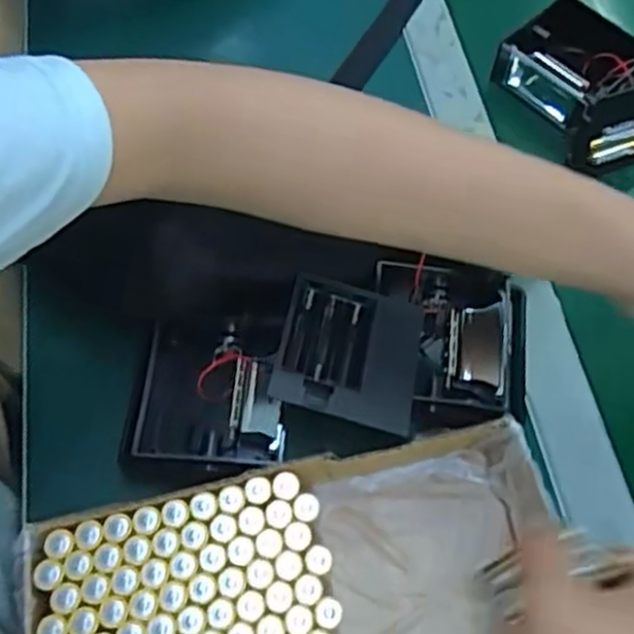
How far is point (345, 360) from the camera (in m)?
0.41
